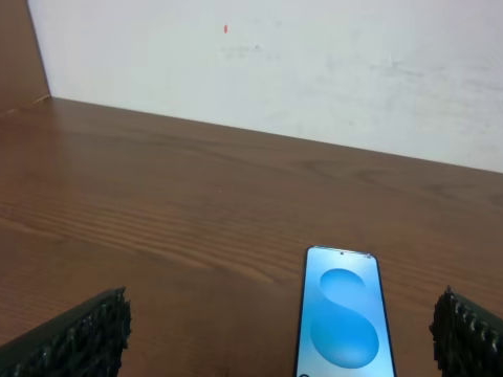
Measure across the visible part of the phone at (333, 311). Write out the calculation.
Actual size ≈ 7.4 cm
Endpoints: (301, 311), (385, 311)
Size in pixels = 385 - 301 = 84 px
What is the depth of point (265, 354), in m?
0.261
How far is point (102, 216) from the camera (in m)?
0.379
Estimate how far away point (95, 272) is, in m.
0.310
